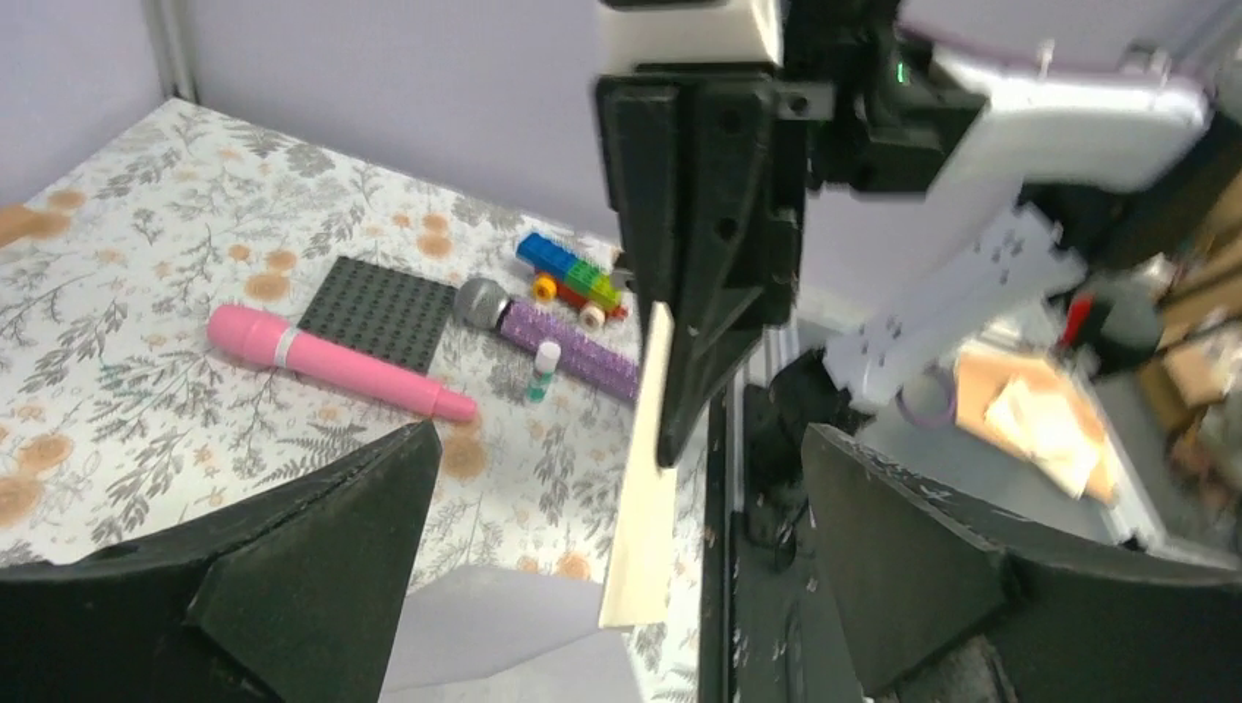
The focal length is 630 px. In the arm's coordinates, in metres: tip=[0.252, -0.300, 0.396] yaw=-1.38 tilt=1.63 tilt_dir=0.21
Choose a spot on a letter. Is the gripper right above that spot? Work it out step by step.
Letter: at (646, 491)
Spot straight below the gripper: below the picture
Error right in the picture ~ 0.025 m
Error up in the picture ~ 0.018 m
Picture right, in the arm's axes = (cos(yaw), sin(yaw)) = (cos(-1.38), sin(-1.38)) = (0.190, -0.982)
Picture up, in the arm's axes = (-sin(yaw), cos(yaw)) = (0.982, 0.190)
Move = error right * picture right + error up * picture up = 0.025 * (0.190, -0.982) + 0.018 * (0.982, 0.190) = (0.022, -0.021) m
New position = tip + move = (0.252, -0.300) + (0.022, -0.021) = (0.274, -0.321) m
Distance to move = sqrt(0.022**2 + (-0.021)**2) = 0.030 m
Lined up (within 0.02 m)? 0.030 >= 0.02, so no
